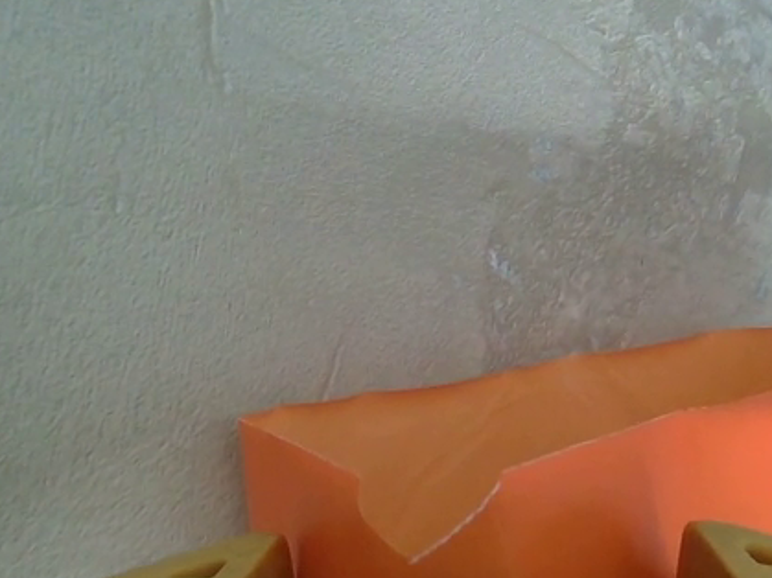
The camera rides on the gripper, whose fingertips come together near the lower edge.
Prompt: wrist view, fingers at the thin bright orange paper sheet near (483, 529), up or down?
Response: up

